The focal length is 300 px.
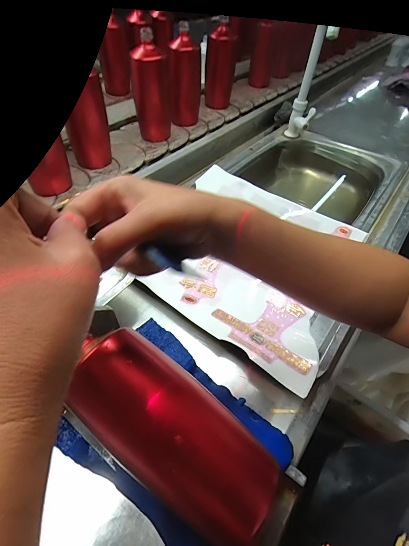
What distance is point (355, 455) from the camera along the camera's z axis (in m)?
0.344

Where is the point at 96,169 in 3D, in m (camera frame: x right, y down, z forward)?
(-0.230, -0.222, 0.634)

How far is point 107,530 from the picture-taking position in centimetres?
26.2

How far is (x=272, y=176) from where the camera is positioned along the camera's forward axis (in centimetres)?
91.4

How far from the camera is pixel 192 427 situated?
0.226 m

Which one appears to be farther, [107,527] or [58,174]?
[58,174]

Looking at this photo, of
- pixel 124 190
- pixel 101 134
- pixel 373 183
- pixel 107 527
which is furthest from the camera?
pixel 373 183

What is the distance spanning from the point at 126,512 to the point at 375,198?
673mm

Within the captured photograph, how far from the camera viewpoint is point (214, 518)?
0.206 m

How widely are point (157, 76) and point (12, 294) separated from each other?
0.707 metres

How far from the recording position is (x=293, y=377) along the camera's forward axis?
1.101 ft

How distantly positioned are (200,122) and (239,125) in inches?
4.81

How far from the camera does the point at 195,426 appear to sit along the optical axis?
0.227m

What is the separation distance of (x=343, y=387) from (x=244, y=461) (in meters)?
0.682

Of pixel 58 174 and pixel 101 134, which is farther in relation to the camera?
pixel 101 134

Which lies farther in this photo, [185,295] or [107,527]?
[185,295]

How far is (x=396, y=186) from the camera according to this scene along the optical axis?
67.6 cm

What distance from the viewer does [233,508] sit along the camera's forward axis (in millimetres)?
209

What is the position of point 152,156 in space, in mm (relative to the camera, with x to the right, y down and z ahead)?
(-117, -264, 670)

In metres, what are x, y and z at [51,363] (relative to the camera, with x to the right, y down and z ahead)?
(-0.057, 0.034, 0.112)

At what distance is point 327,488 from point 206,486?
8.29 inches

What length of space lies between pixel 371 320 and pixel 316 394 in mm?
114

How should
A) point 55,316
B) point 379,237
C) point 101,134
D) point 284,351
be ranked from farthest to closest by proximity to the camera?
point 101,134 > point 379,237 > point 284,351 > point 55,316
